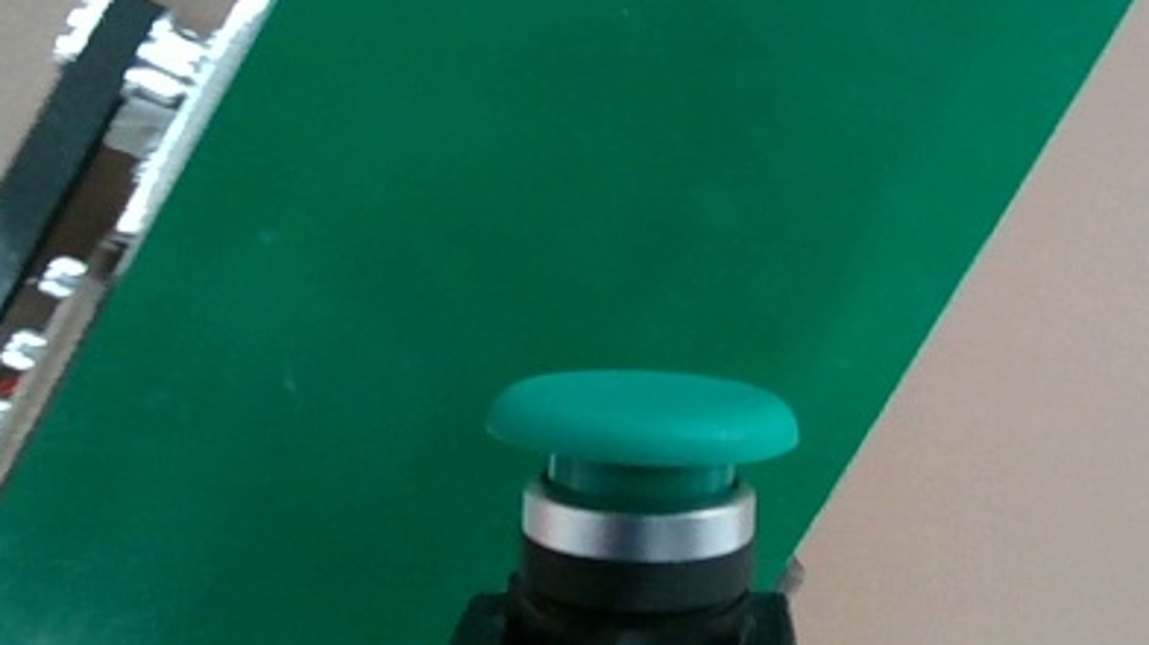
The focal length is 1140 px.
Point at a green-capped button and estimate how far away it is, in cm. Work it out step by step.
Pixel: (628, 438)
Edge pixels: (487, 430), (785, 451)
Apparent size = √((785 − 487)² + (451 − 430)²) = 299 px
Real size ≈ 3.8 cm
Depth = focal length × real size ÷ apparent size = 1140 × 3.8 ÷ 299 = 14.5 cm
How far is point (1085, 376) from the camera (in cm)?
35.5
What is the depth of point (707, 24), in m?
0.21
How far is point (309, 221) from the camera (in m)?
0.20
